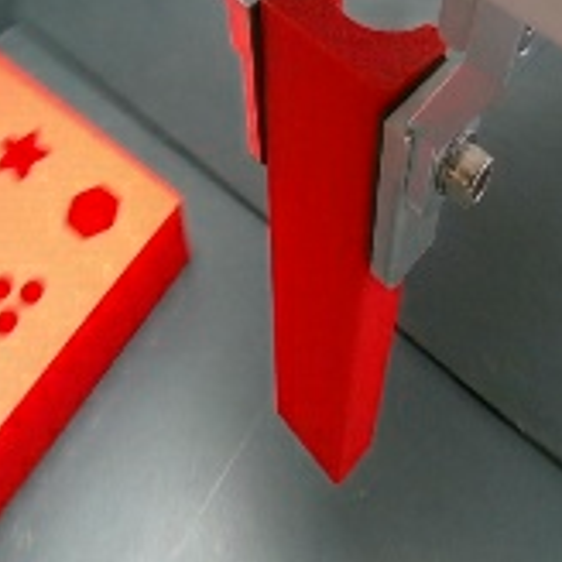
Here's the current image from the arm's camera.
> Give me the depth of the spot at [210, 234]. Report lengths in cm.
42.3cm.
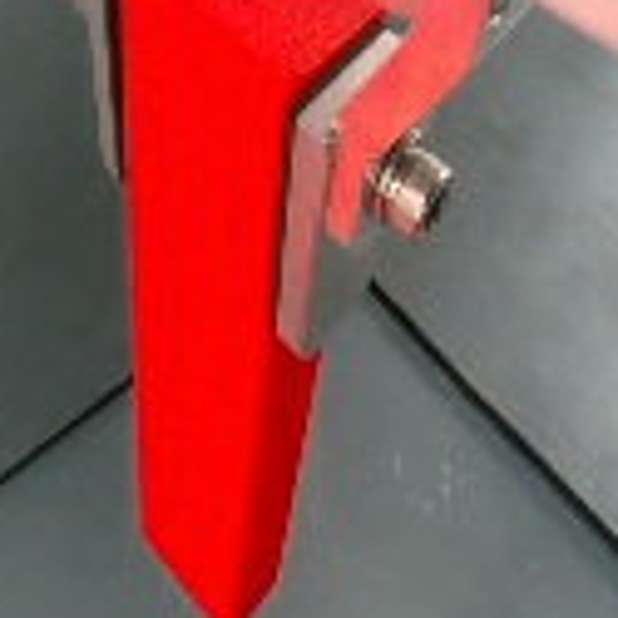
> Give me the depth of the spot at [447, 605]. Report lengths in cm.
36.1cm.
